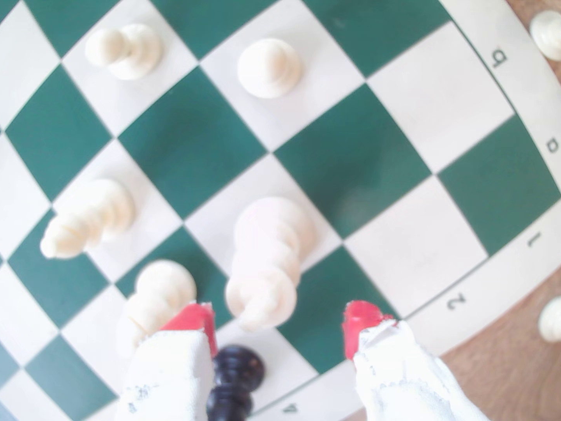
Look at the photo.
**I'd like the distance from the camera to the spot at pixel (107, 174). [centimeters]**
15.6 centimeters

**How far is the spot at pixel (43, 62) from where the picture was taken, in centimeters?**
14.8 centimeters

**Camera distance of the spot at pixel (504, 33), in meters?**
0.138 meters

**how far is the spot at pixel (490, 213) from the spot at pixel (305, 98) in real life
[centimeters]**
7.4 centimeters

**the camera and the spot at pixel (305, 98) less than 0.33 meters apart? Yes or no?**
Yes

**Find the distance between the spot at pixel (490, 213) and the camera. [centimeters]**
15.3 centimeters

